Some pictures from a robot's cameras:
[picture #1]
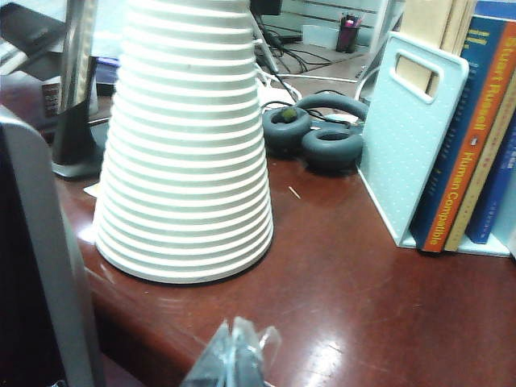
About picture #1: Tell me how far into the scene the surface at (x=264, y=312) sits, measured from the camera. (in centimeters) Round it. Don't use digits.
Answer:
Twenty-eight centimetres
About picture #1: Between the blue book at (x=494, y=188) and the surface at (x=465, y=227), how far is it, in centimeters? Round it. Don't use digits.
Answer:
Five centimetres
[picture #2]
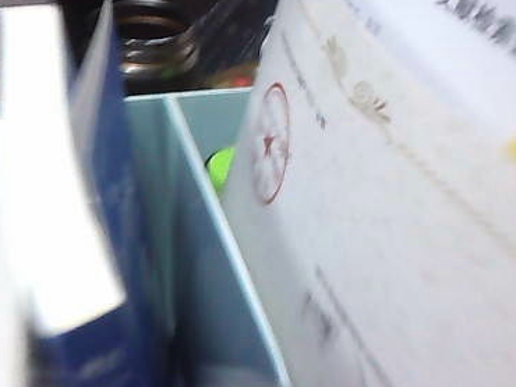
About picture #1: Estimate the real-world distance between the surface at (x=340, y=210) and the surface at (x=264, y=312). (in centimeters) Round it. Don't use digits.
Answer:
Nineteen centimetres
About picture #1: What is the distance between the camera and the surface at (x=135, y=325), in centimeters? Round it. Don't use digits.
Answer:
Twenty-six centimetres
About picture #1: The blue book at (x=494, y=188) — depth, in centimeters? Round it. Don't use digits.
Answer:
Thirty-six centimetres
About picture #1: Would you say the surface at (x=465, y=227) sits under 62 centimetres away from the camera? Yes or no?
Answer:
Yes
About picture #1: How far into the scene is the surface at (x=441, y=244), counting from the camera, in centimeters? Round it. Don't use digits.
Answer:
Thirty-seven centimetres
